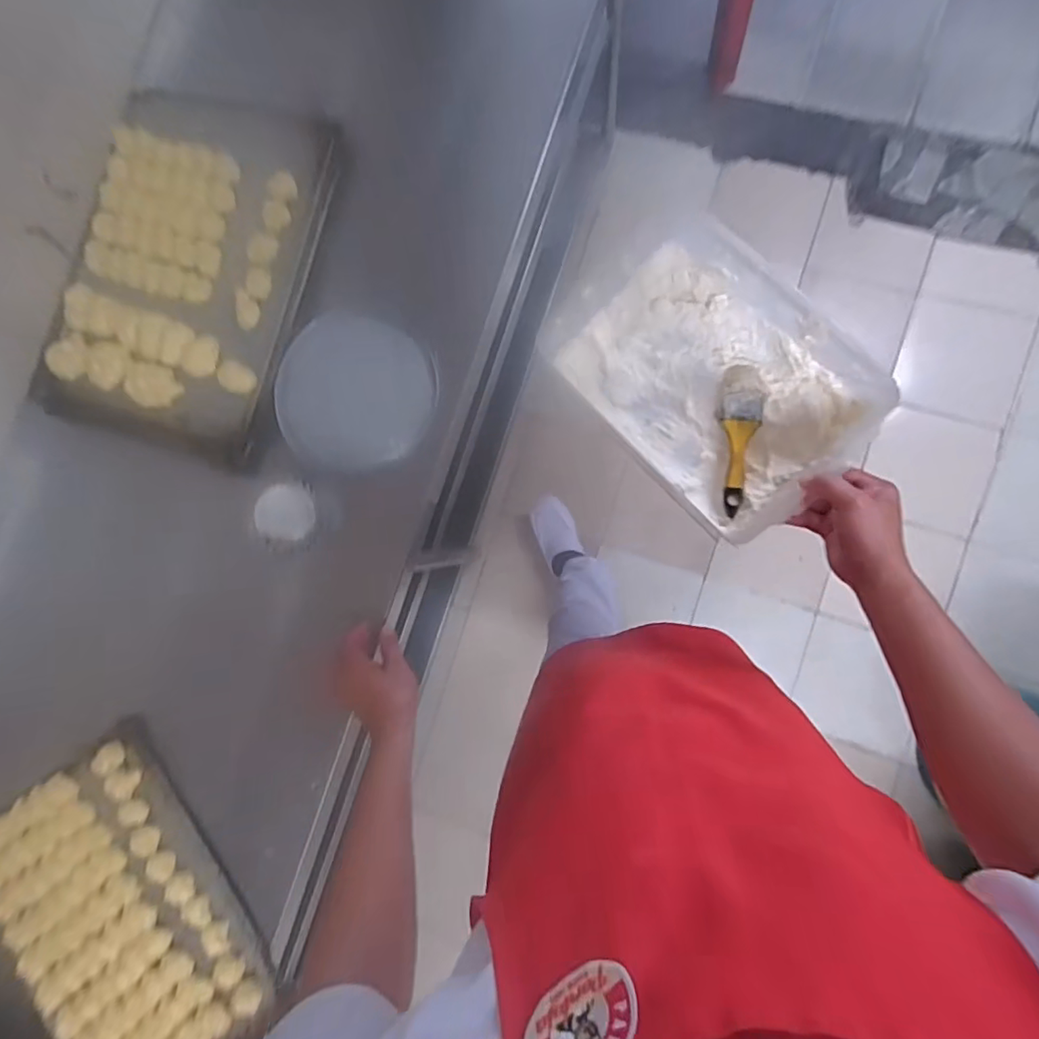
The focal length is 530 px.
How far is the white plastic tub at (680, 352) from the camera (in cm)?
63.1
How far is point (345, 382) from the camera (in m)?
0.712
